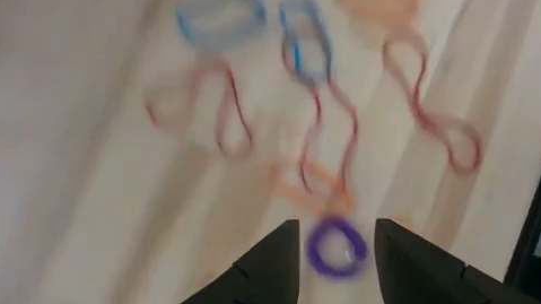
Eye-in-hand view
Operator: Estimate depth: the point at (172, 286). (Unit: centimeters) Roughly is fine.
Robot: It's 29 cm away.
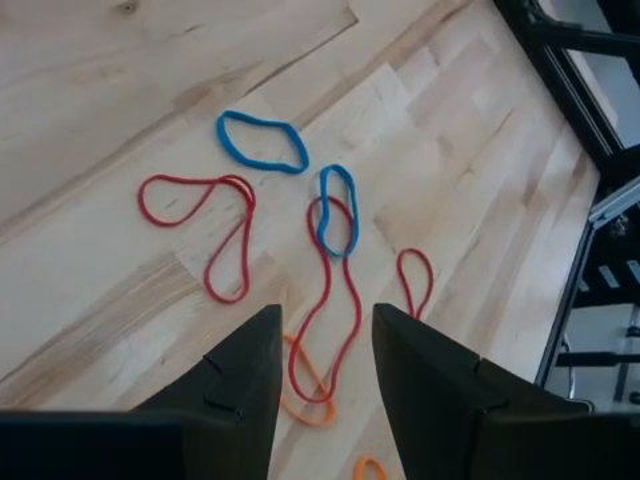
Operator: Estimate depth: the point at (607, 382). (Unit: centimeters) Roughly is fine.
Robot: It's 226 cm away.
